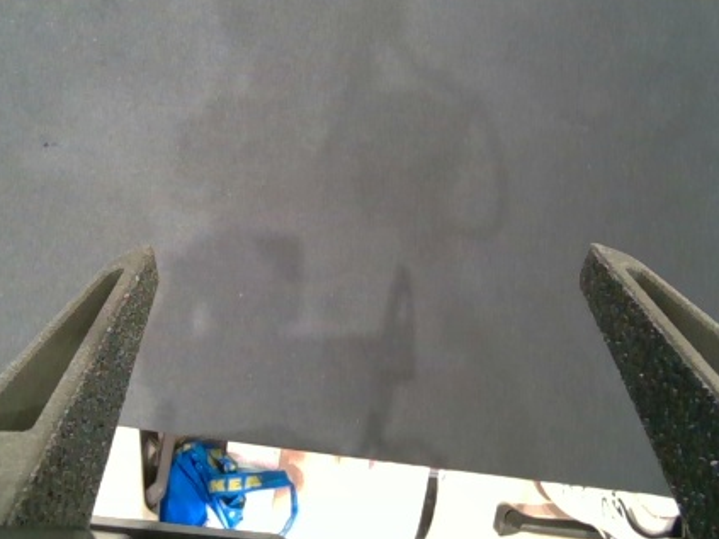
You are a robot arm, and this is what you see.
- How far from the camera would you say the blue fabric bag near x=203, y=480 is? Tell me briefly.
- 969 mm, roughly.
